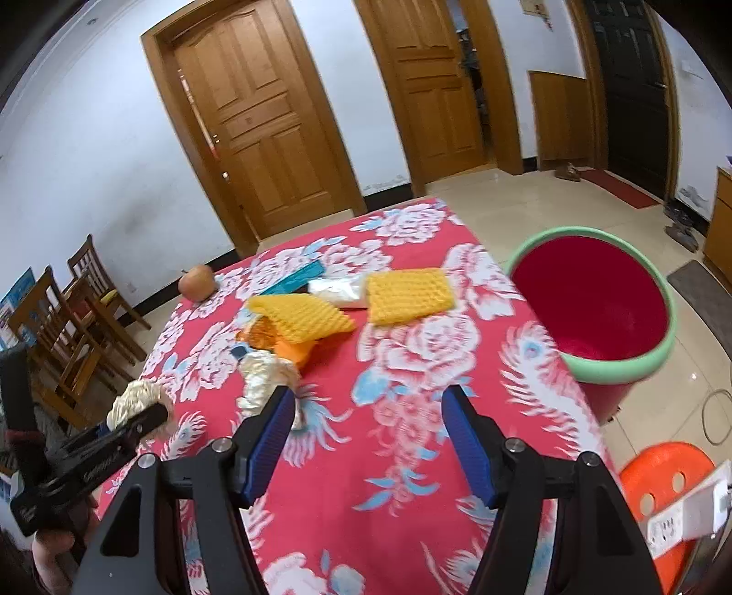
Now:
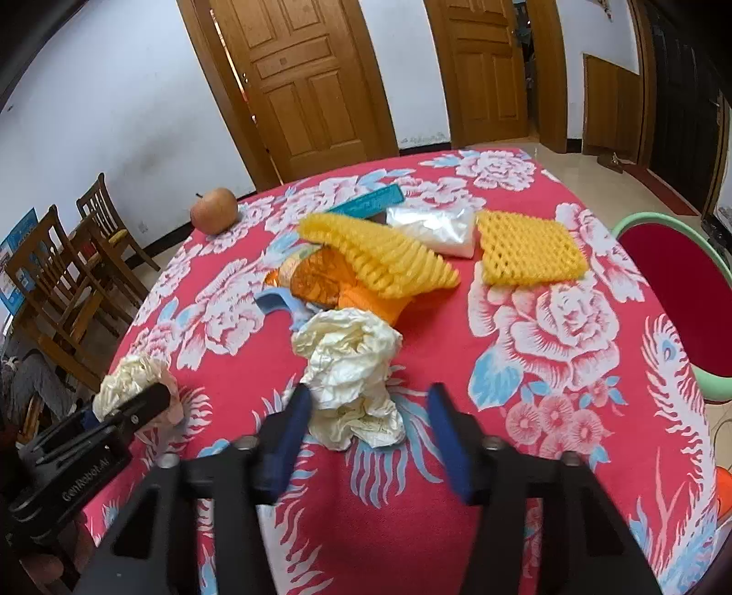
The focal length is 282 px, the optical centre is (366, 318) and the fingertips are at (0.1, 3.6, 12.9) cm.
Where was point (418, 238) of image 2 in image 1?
[328, 300]
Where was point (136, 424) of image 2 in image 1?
[140, 433]
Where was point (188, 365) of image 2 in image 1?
[188, 398]
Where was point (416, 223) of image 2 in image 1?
[326, 289]
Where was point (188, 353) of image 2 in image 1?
[188, 390]
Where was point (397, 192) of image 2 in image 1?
[319, 266]
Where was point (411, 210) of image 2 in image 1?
[327, 279]
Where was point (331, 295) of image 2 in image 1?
[270, 345]
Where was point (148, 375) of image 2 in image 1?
[150, 397]
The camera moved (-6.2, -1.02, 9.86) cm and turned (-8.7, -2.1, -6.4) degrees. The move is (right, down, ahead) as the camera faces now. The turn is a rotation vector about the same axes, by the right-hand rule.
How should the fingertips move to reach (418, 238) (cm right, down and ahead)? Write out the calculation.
In image 1: (328, 300)
Lens distortion: small
Corrected for the turn = (328, 300) rotated by (8.7, 2.1, 6.4) degrees = (342, 253)
Parallax in x = 342 - 418 = -76 px
Pixels from centre = 342 - 366 = -24 px
Depth = (focal length * move right - pixels from centre * move ahead) / parallax = (282 * (-6.2) - (-24) * 9.86) / (-76) = (-1748.4 - (-236.64)) / (-76) = -1511.76 / (-76) = 19.9 cm
Right of the camera ≈ 3.8 cm
Down from the camera ≈ -5.9 cm
Offset = (right, down, depth) - fingertips = (3.8, -5.9, 19.9) - (0.1, 3.6, 12.9) = (3.7, -9.5, 7.0) cm
Would closing now pinch that exact spot? no
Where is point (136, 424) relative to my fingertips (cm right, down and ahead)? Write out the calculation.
In image 1: (140, 433)
Lens distortion: large, but it mostly cancels out here
Corrected for the turn = (140, 433) rotated by (8.7, 2.1, 6.4) degrees = (157, 360)
Parallax in y = 360 - 424 = -64 px
Pixels from centre = 360 - 318 = 42 px
Depth = (focal length * move down - pixels from centre * move ahead) / parallax = (282 * (-1.02) - 42 * 9.86) / (-64) = (-287.64 - 414.12) / (-64) = -701.76 / (-64) = 11.0 cm
Right of the camera ≈ -13.0 cm
Down from the camera ≈ 6.0 cm
Offset = (right, down, depth) - fingertips = (-13.0, 6.0, 11.0) - (0.1, 3.6, 12.9) = (-13.1, 2.4, -1.9) cm
Would closing now pinch that exact spot? no
